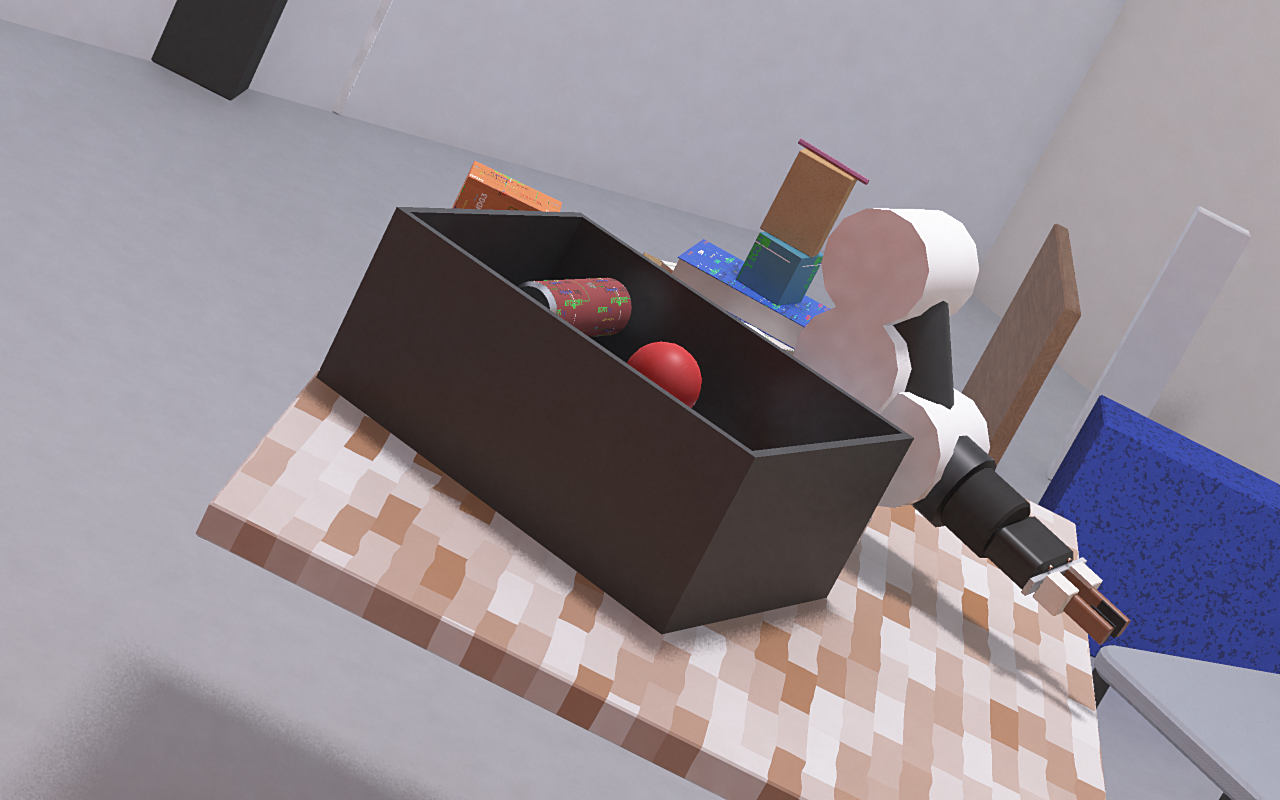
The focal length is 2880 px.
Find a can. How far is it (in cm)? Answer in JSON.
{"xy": [585, 303], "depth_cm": 257.4}
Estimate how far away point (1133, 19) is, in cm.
693.6
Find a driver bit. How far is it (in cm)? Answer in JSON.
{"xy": [833, 161], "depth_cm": 288.7}
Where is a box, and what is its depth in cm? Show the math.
Location: (778, 270)
Endpoints: (749, 253), (809, 284)
Size in the image = √((809 - 749)² + (284 - 253)²) = 68 px
True size ≈ 7.1 cm
Depth = focal length × true size / size in the image = 2880 × 7.1 / 68 = 300.7 cm
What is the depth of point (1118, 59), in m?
6.951
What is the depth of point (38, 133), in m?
4.984
